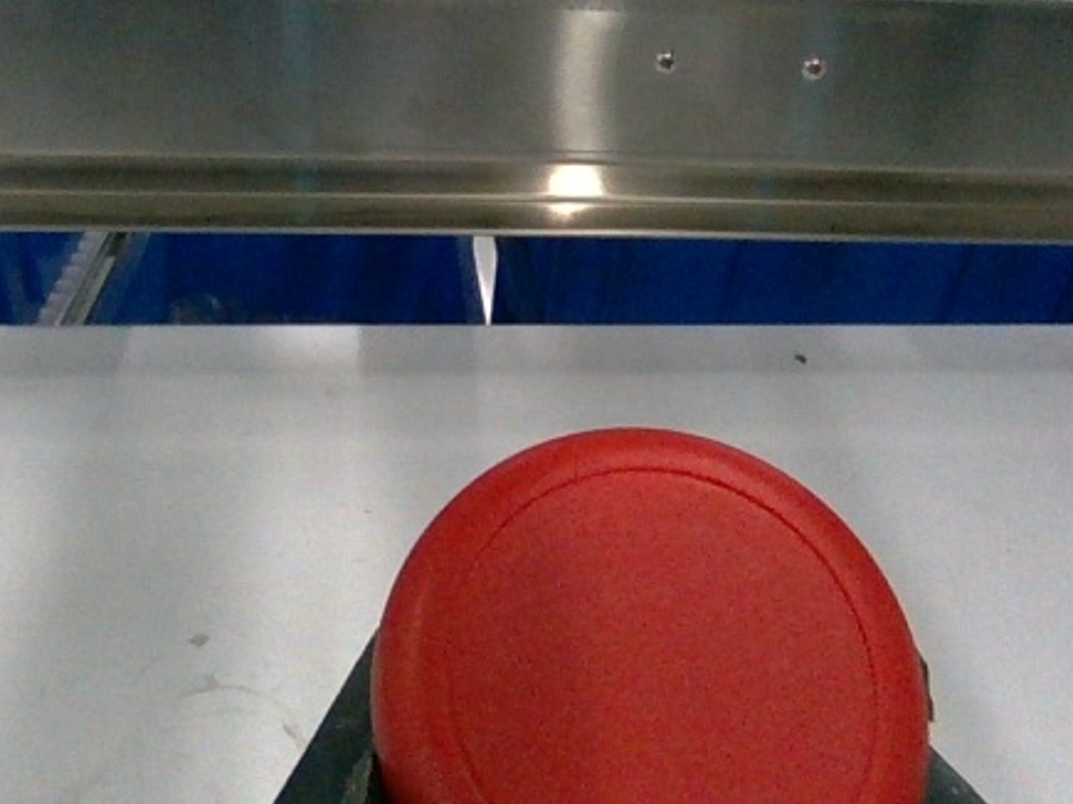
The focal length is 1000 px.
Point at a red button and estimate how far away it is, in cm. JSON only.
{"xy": [652, 706], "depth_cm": 6.6}
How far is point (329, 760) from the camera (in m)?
0.067
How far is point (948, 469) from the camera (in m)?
0.435
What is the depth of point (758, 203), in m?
0.402
